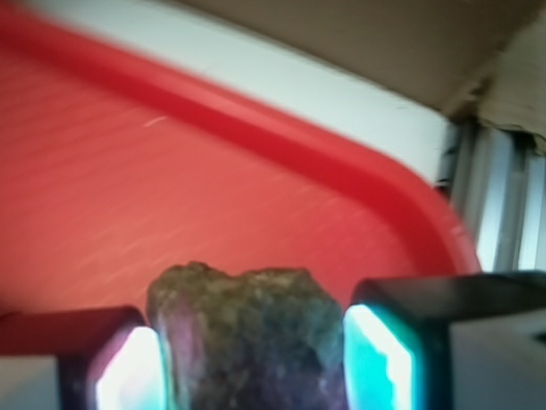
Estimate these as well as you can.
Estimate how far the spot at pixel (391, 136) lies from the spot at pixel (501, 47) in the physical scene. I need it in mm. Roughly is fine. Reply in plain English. That's roughly 57 millimeters.
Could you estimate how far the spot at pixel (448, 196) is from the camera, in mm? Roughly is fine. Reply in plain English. Roughly 155 millimeters from the viewpoint.
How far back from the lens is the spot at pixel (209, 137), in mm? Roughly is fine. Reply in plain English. About 143 millimeters.
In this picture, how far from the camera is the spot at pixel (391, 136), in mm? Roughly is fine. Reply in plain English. It's roughly 166 millimeters from the lens.
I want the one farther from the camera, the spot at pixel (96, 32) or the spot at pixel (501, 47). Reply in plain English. The spot at pixel (96, 32) is the more distant one.
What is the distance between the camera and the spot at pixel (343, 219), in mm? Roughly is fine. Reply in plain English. Depth: 141 millimeters.
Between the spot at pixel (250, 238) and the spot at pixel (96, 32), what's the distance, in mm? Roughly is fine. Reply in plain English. approx 130 millimeters
